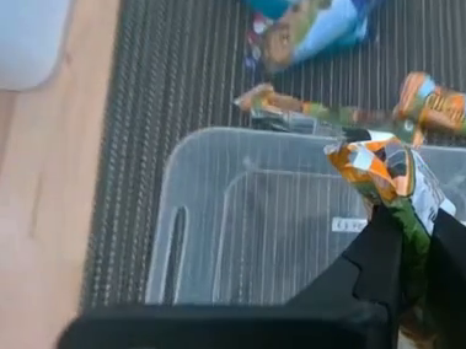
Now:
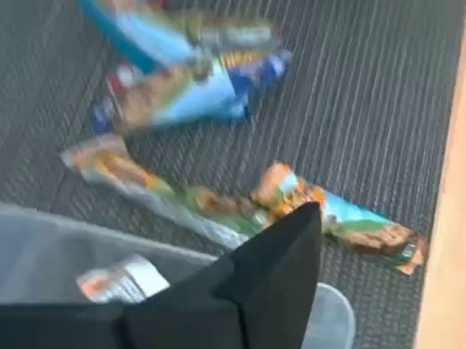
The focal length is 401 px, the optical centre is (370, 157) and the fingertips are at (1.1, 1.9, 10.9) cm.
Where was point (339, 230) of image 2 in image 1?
out of view
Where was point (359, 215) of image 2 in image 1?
out of view
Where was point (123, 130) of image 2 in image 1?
[272, 69]
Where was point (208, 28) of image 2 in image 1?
out of view
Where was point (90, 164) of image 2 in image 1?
[255, 101]
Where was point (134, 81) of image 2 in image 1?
[268, 27]
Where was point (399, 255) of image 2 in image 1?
out of view
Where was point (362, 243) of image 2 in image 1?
out of view
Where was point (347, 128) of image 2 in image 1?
out of view
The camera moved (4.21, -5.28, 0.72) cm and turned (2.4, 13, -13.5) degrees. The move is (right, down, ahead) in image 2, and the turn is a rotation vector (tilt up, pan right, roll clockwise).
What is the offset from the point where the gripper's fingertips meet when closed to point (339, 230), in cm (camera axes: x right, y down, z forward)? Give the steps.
Same point in image 1: out of view, so can't triangulate
Depth: about 28.9 cm
Right of the camera = (x - centre x) * depth / focal length = (339 - 370) * 28.9 / 401 = -2.2 cm
Down from the camera = (y - centre y) * depth / focal length = (230 - 157) * 28.9 / 401 = 5.3 cm
From the fingertips = (right, down, depth) - fingertips = (-2.2, 5.3, 28.9) - (1.1, 1.9, 10.9) = (-3.3, 3.4, 18.0) cm
Between the fingers? no
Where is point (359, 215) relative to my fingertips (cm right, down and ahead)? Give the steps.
Same point in image 1: out of view, so can't triangulate
Depth: about 29.7 cm
Right of the camera = (x - centre x) * depth / focal length = (359 - 370) * 29.7 / 401 = -0.8 cm
Down from the camera = (y - centre y) * depth / focal length = (215 - 157) * 29.7 / 401 = 4.3 cm
From the fingertips = (right, down, depth) - fingertips = (-0.8, 4.3, 29.7) - (1.1, 1.9, 10.9) = (-1.9, 2.4, 18.8) cm
Between the fingers? no
